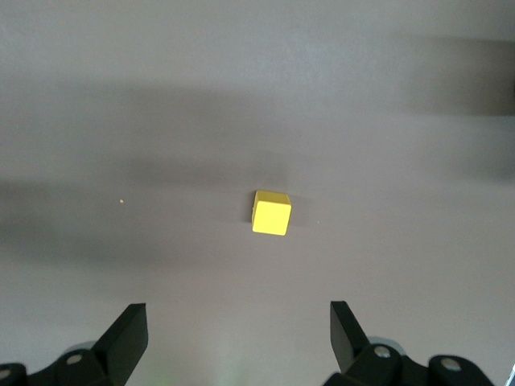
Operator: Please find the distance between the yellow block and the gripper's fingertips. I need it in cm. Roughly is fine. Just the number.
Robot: 28
